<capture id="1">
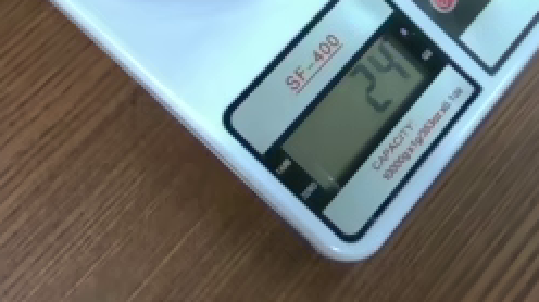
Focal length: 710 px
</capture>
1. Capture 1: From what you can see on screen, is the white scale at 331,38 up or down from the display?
up
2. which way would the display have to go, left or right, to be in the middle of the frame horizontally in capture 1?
left
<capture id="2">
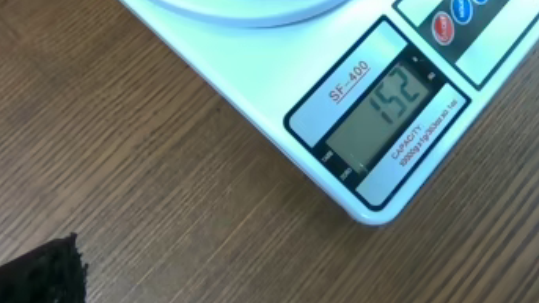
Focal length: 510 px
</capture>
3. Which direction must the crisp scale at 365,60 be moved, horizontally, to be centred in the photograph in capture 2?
left
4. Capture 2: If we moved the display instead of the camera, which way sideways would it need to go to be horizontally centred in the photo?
left
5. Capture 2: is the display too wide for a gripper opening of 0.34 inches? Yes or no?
Yes.
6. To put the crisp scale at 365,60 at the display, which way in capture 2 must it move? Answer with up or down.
down
